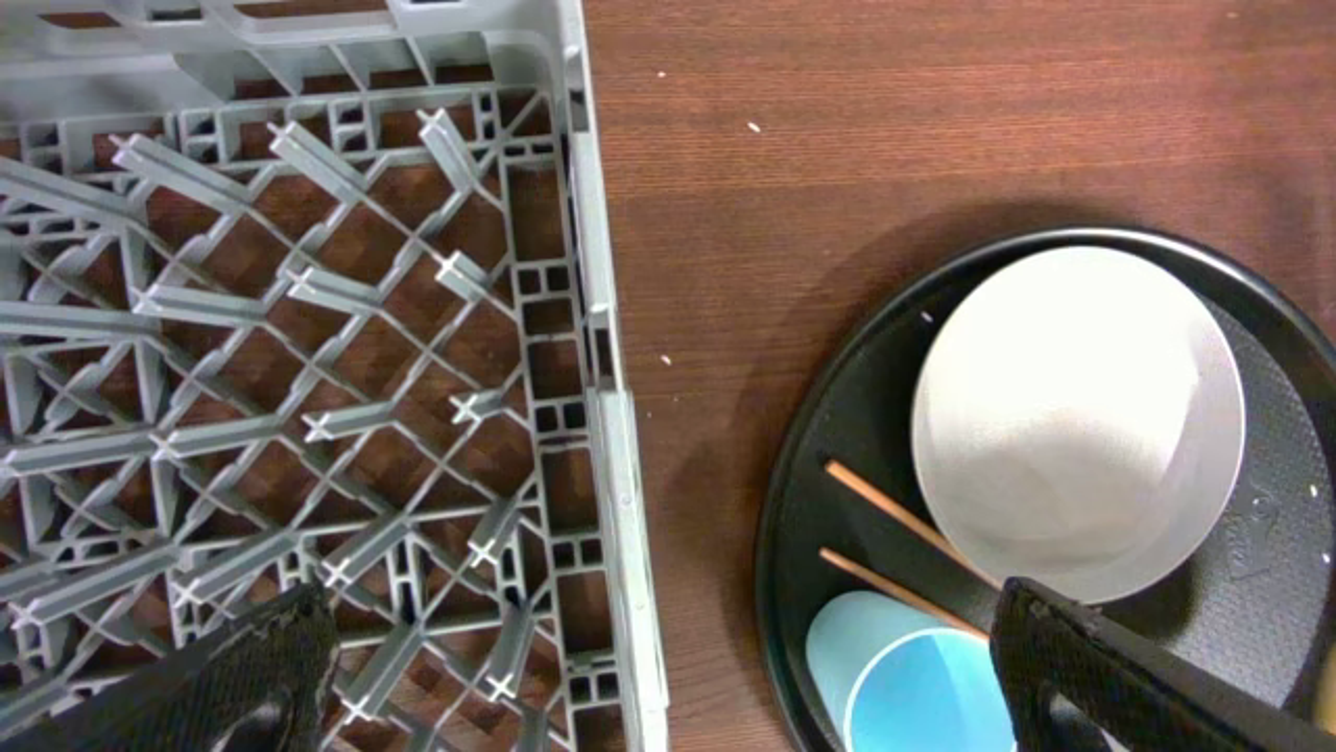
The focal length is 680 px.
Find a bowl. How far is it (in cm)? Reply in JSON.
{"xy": [1078, 420], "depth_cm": 36.9}
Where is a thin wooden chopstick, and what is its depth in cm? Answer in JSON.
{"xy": [838, 471], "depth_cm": 35.3}
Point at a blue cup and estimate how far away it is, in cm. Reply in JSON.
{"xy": [902, 669], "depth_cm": 32.4}
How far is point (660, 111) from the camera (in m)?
0.35
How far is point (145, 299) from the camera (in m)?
0.24
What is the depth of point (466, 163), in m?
0.30
